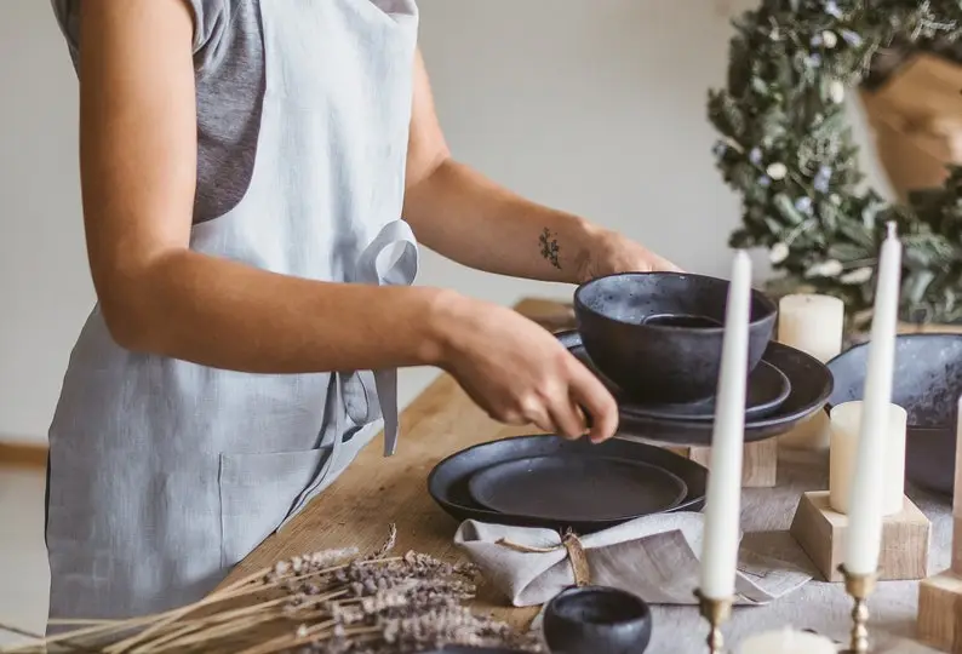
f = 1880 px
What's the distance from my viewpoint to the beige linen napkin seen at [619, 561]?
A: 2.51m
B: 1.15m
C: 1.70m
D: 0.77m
C
